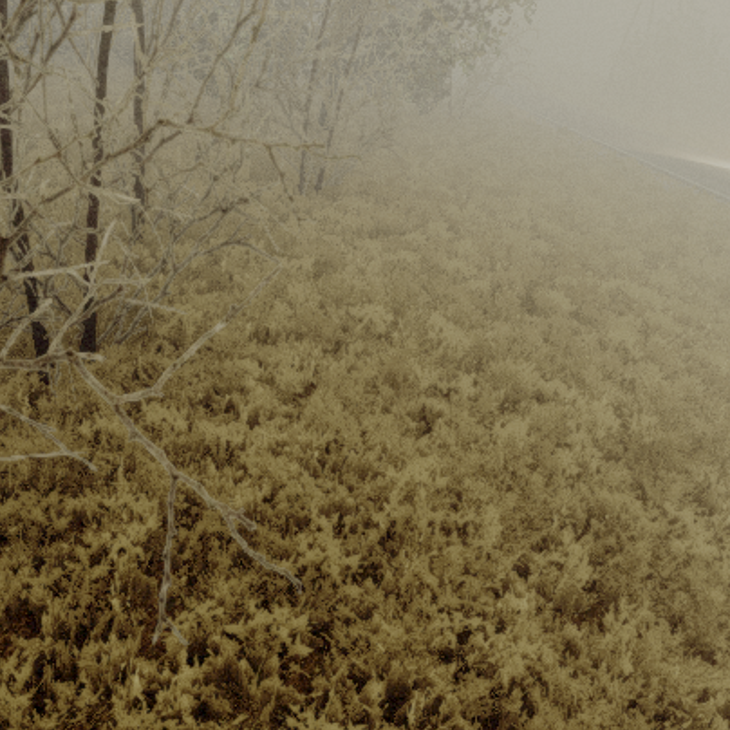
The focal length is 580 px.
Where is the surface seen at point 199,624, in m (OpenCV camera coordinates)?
(-1.26, 1.95, 4.43)

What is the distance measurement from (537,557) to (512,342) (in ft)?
13.4

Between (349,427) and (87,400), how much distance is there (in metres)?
2.71

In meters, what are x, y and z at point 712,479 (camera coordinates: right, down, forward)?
(3.86, 1.26, 6.61)

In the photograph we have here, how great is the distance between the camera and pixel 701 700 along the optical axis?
183 inches

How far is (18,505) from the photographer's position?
4349 millimetres

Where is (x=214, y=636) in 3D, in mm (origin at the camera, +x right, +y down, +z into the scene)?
(-1069, 1910, 4133)

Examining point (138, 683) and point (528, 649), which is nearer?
point (138, 683)

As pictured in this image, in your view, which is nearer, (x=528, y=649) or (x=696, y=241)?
(x=528, y=649)

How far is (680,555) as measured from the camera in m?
5.40

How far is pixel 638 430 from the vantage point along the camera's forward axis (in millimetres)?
6955

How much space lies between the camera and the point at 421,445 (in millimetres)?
6293

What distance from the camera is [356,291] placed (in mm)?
8850

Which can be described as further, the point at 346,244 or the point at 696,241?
the point at 696,241

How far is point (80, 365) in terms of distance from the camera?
1677 millimetres

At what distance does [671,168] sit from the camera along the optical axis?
2388cm

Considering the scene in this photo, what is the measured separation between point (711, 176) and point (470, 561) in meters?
24.5

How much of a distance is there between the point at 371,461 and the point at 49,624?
9.97ft

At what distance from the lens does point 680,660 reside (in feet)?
14.8

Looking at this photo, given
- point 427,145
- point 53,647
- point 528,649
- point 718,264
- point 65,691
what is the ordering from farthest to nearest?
point 427,145
point 718,264
point 528,649
point 53,647
point 65,691

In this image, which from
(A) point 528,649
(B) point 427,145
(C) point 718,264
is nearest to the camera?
(A) point 528,649
